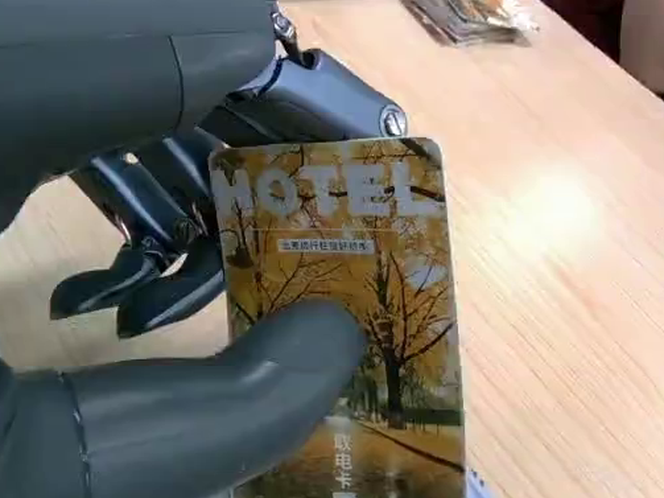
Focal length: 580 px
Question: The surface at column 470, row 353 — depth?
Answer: I'd say 8.2 inches.

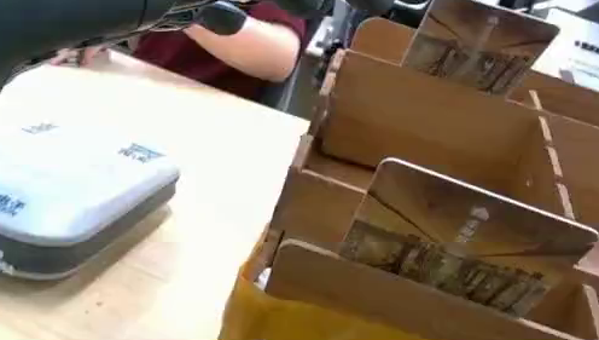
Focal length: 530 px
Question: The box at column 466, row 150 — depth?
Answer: I'd say 9.5 inches.

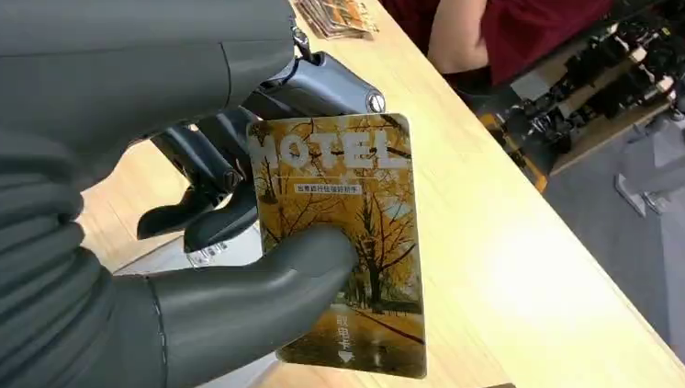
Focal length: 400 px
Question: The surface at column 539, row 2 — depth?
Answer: I'd say 23.8 inches.

